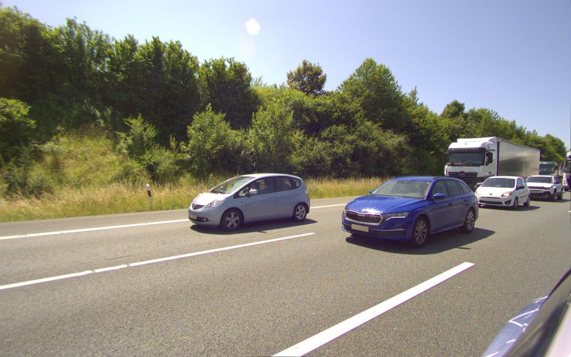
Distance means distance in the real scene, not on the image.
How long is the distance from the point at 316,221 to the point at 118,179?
10577mm

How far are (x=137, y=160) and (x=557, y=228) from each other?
58.5ft

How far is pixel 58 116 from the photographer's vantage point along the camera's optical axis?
18.4 m

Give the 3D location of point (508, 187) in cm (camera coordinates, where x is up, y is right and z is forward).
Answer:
(-55, 1024, 1329)

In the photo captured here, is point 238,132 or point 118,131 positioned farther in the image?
point 238,132

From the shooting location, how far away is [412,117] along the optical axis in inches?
1449

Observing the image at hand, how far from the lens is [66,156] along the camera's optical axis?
627 inches

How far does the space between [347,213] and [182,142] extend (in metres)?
15.7

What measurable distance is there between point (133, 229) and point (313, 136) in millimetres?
19878

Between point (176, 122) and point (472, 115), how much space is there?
217 feet

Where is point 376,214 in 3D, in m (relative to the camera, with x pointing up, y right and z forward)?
(-0.79, 1.97, 6.14)

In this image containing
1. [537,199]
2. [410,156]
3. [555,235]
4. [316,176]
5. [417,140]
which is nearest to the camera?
[555,235]

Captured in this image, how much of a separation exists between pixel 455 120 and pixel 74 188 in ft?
180

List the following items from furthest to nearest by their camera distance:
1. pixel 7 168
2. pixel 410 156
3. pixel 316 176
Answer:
1. pixel 410 156
2. pixel 316 176
3. pixel 7 168

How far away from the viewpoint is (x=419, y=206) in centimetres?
612

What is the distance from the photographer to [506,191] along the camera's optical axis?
1320cm

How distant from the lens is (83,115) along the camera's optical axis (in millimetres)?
19052

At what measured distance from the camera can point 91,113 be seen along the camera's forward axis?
19089 millimetres

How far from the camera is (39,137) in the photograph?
15.8 metres

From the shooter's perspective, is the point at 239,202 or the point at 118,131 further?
the point at 118,131

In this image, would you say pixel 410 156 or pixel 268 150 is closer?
pixel 268 150

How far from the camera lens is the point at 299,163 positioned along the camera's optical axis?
22639 millimetres

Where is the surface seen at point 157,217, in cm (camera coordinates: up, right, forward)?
(-136, -415, 987)
